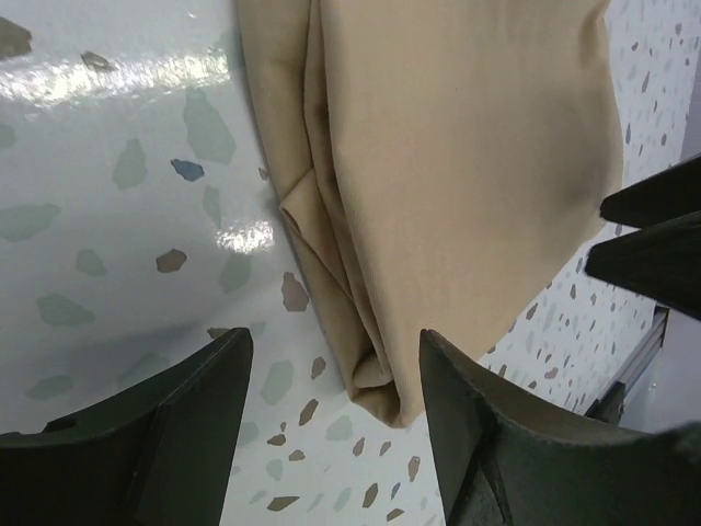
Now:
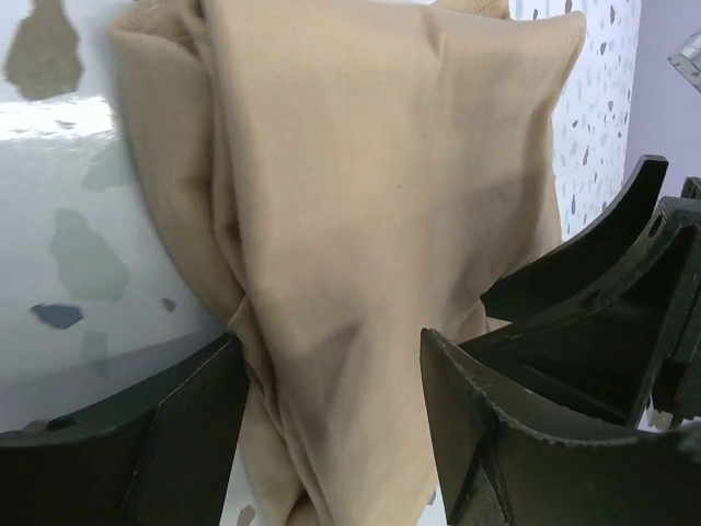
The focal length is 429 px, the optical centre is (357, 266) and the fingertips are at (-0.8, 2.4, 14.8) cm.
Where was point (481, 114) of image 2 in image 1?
[535, 21]
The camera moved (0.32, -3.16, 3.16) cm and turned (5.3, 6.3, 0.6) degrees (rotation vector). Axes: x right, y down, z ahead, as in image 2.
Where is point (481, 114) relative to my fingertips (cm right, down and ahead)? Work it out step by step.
In image 1: (535, 21)
Lens distortion: small, but the point shifts too little to triangulate reliably
Estimated depth ~ 20.6 cm
Right of the camera = (x - centre x) * depth / focal length = (481 - 357) * 20.6 / 429 = 6.0 cm
Down from the camera = (y - centre y) * depth / focal length = (114 - 266) * 20.6 / 429 = -7.3 cm
From the fingertips = (right, down, depth) - fingertips = (6.0, -7.3, 20.6) - (-0.8, 2.4, 14.8) = (6.8, -9.7, 5.8) cm
Between the fingers? no
